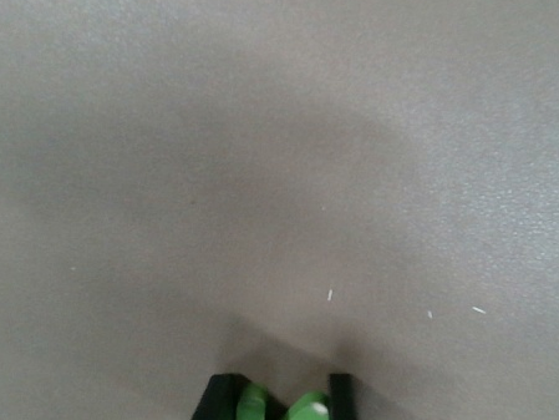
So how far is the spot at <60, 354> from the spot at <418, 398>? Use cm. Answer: Best guess: 11.9cm.
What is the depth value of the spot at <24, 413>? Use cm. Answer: Depth: 16.7cm.
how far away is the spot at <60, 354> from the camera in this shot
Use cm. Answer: 16.4cm, roughly.
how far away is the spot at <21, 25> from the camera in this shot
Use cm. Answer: It's roughly 15.5cm from the lens.
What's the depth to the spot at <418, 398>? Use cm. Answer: I'd estimate 15.0cm.
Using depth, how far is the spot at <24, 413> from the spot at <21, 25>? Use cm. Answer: 12.7cm or so.
